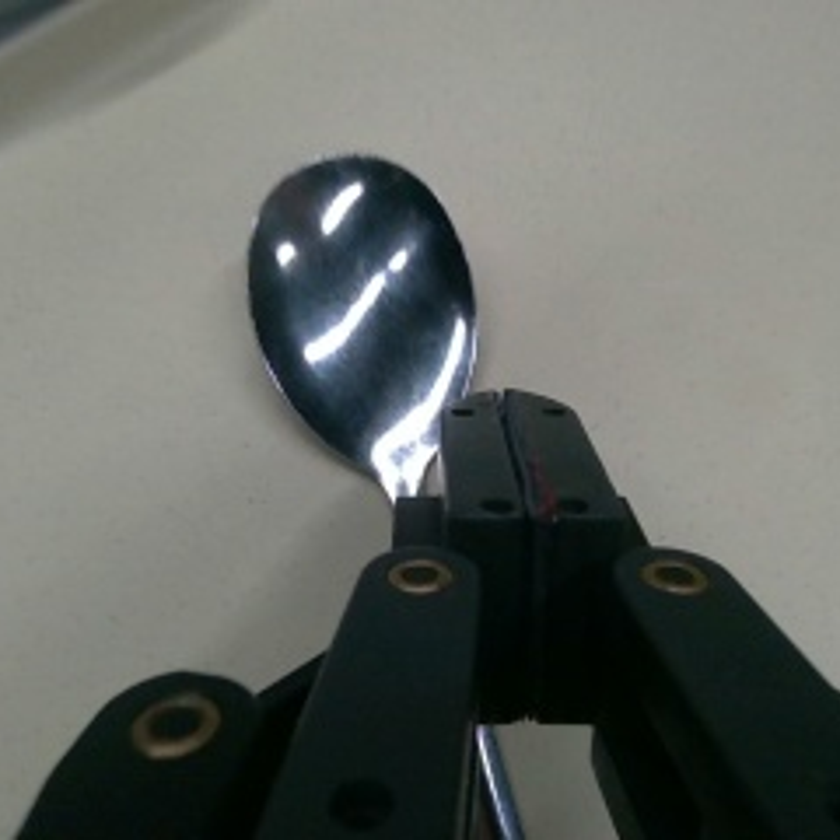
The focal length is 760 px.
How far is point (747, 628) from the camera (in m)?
0.064
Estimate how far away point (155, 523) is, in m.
0.120
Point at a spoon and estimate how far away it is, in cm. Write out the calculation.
Pixel: (358, 264)
Endpoints: (362, 159), (362, 470)
Apparent size = 470 - 159 = 311 px
Physical size ≈ 4.7 cm
Distance from the camera = focal length × physical size / apparent size = 760 × 4.7 / 311 = 11.5 cm
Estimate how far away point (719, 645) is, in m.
0.063
